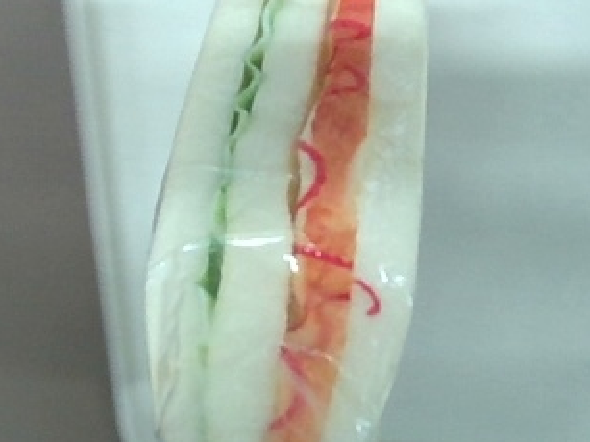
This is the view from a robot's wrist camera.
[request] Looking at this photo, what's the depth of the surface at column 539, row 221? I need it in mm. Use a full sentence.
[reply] In this image, the depth of the surface at column 539, row 221 is roughly 289 millimetres.
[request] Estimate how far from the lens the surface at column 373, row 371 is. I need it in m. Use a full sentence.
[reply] The surface at column 373, row 371 lies at roughly 0.125 metres from the camera.
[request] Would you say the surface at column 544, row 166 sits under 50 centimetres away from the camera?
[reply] yep
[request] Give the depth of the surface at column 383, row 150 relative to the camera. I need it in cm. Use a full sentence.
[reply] The range from the camera to the surface at column 383, row 150 is 14.1 centimetres.
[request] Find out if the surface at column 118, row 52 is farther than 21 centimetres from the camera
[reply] yep
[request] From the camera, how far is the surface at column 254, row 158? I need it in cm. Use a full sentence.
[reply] Along the camera's viewing axis, the surface at column 254, row 158 is 14.1 centimetres out.
